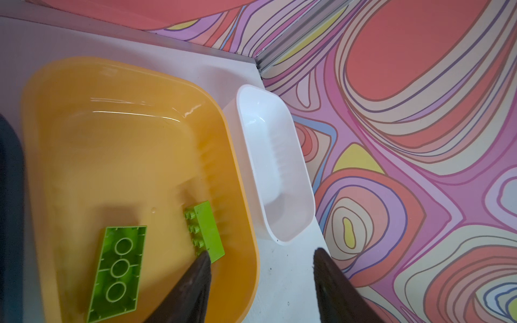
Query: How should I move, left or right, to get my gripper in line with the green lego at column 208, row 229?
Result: Left
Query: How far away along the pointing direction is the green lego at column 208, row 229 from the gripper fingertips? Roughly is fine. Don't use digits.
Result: Nine centimetres
